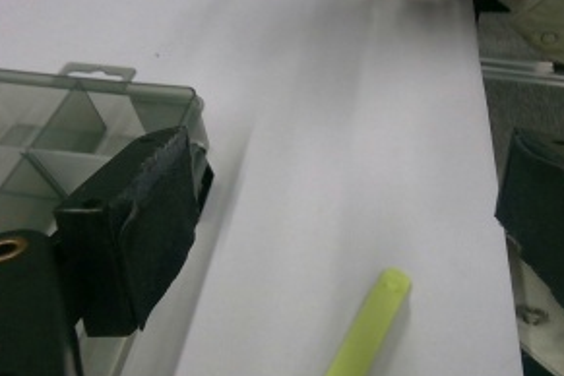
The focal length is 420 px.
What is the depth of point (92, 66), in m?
0.228
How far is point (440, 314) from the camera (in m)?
0.179
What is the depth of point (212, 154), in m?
0.235
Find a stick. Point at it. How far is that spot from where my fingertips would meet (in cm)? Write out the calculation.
Where the fingertips would meet: at (358, 192), depth ≈ 11.2 cm
Stick: at (365, 338), depth ≈ 16.6 cm
Ahead = object depth − fingertip depth = 16.6 − 11.2 = 5.4 cm
Right of the fingertips ≈ 0.8 cm
Down from the fingertips ≈ 6.1 cm
Total distance = √(ahead² + right² + down²) = √(5.4² + 0.8² + 6.1²) = 8.2 cm
